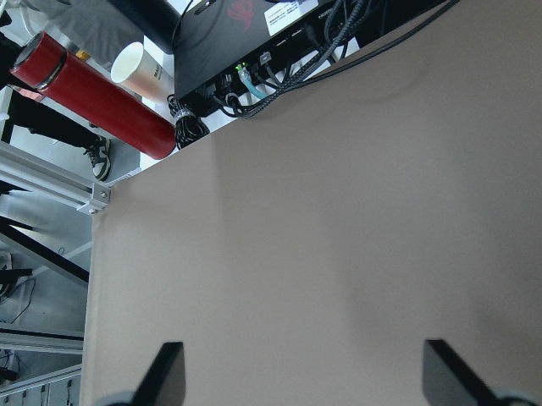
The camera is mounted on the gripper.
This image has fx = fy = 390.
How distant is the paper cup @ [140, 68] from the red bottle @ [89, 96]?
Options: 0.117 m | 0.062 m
0.117 m
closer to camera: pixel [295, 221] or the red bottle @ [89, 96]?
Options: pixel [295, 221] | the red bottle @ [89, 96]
pixel [295, 221]
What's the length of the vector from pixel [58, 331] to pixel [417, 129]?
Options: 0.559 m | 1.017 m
1.017 m
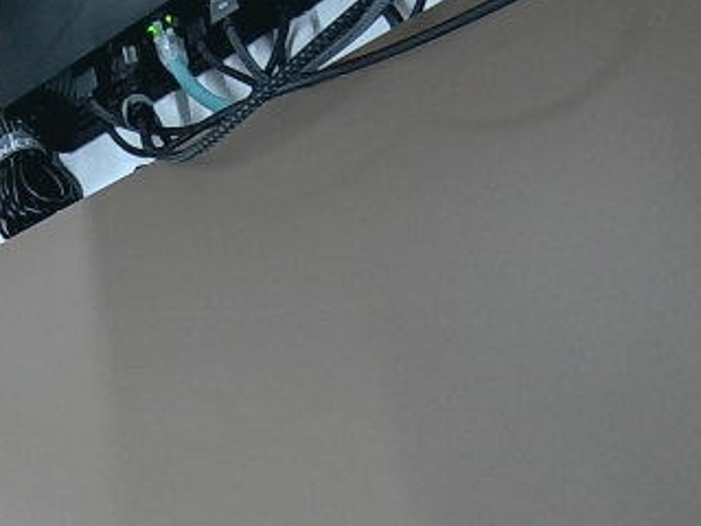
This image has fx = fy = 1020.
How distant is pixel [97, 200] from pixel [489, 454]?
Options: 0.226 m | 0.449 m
0.226 m
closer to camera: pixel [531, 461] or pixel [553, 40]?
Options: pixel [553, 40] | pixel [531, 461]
pixel [531, 461]
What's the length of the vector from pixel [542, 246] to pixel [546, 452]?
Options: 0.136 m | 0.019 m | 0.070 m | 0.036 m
0.070 m
